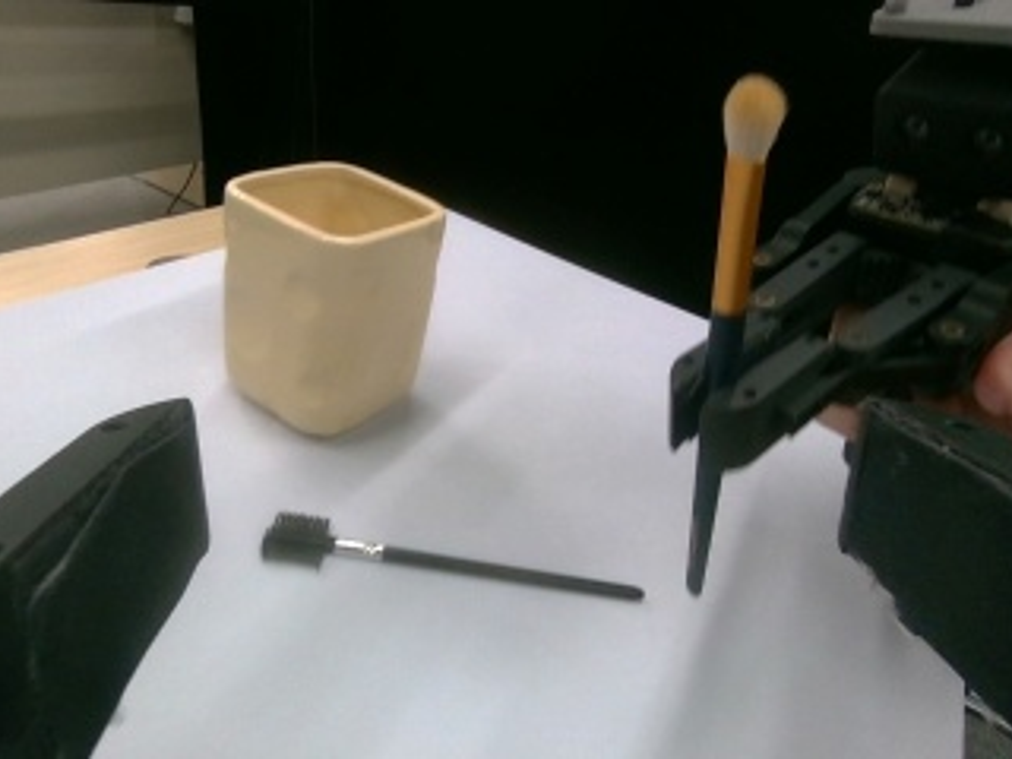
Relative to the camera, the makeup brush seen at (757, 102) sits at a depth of 5.0 inches.
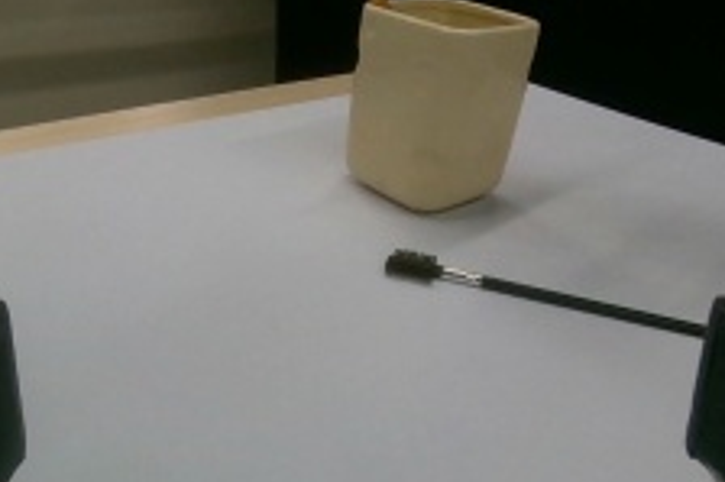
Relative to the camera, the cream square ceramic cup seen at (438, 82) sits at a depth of 14.9 inches.
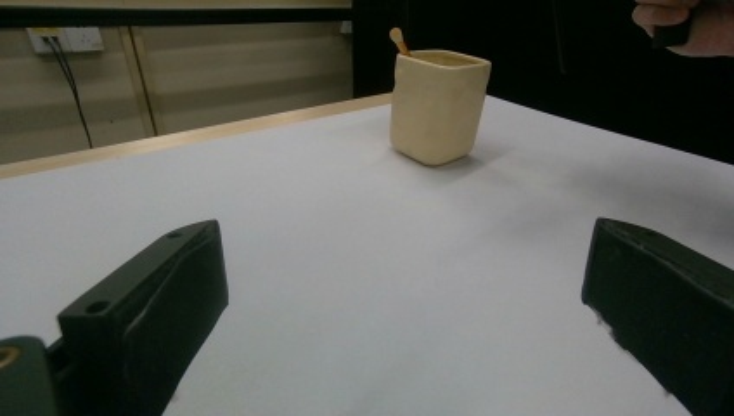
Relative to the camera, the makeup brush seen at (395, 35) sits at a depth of 15.3 inches.
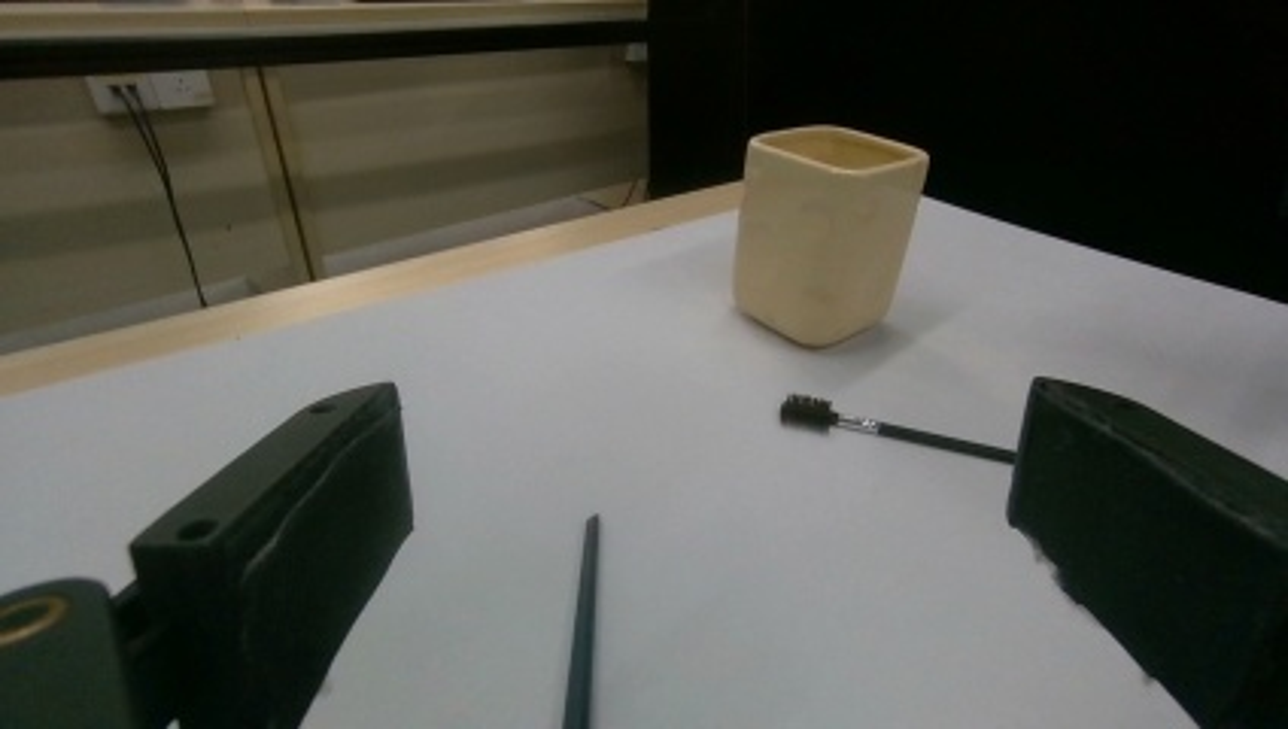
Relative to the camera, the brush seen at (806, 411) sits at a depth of 13.2 inches.
